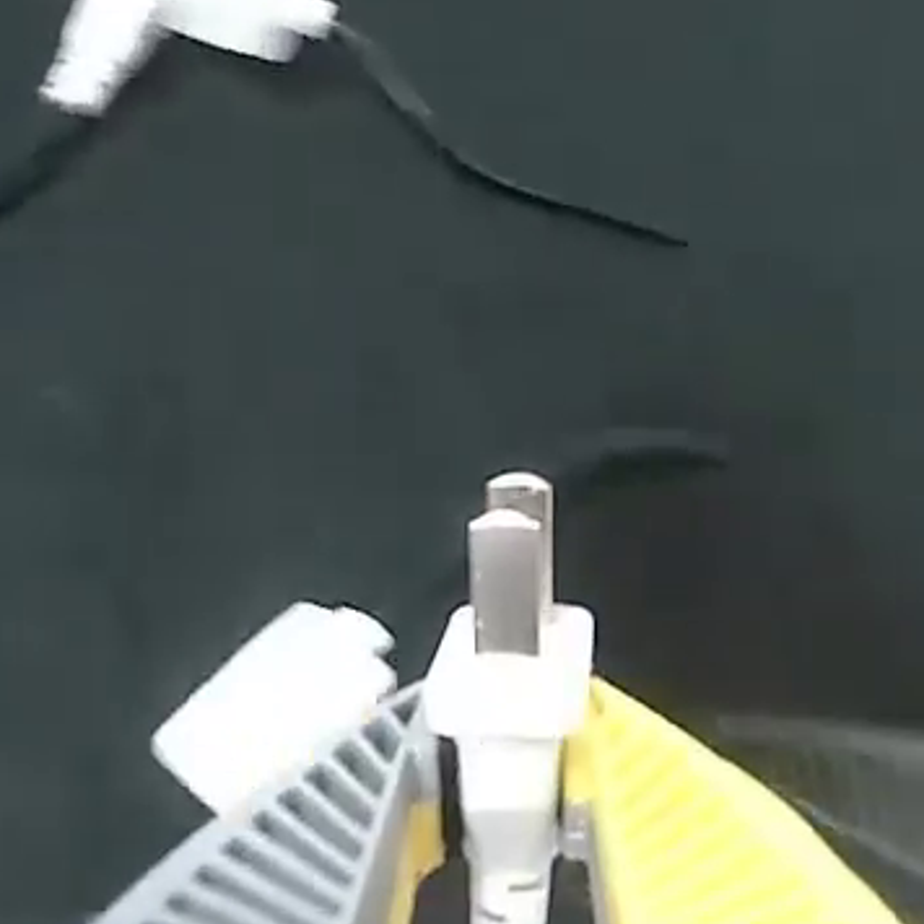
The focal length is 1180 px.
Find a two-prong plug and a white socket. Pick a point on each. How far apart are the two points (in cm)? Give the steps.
Two-prong plug: at (504, 652), depth ≈ 12.1 cm
White socket: at (271, 702), depth ≈ 29.3 cm
Difference in the image plane ≈ 7.0 cm
Depth difference = 29.3 - 12.1 = 17.2 cm
Distance = √(difference in the image plane² + depth difference²) = √(7.0² + 17.2²) = 18.6 cm
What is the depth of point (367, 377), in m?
0.336
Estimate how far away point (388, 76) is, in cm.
37.1
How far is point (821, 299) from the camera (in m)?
0.397
